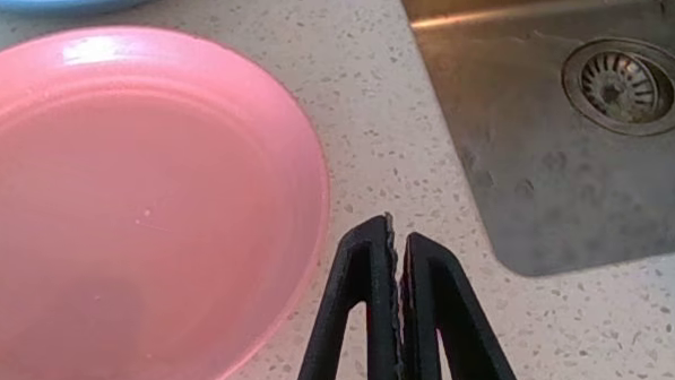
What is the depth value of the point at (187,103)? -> 35.1 cm, roughly.
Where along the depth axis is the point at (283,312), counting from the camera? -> Around 26.7 cm.
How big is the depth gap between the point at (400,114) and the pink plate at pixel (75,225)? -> About 4.8 cm.
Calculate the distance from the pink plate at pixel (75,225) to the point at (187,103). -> That's roughly 7.8 cm.
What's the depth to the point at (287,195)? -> I'd say 31.4 cm.
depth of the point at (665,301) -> It's about 30.7 cm away.
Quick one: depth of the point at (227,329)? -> Around 28.3 cm.
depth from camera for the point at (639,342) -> It's roughly 29.5 cm from the lens.
